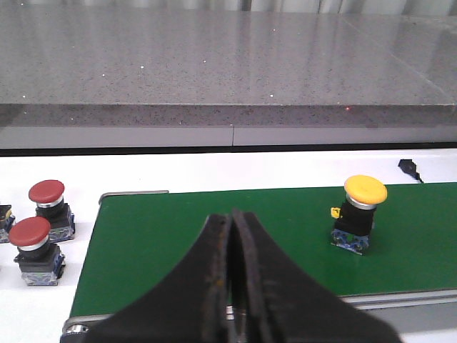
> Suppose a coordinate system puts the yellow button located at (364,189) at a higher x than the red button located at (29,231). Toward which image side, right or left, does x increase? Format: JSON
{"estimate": "right"}
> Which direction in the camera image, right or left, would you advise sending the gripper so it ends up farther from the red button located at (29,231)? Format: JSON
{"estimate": "right"}
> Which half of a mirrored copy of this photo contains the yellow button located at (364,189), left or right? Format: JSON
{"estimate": "left"}
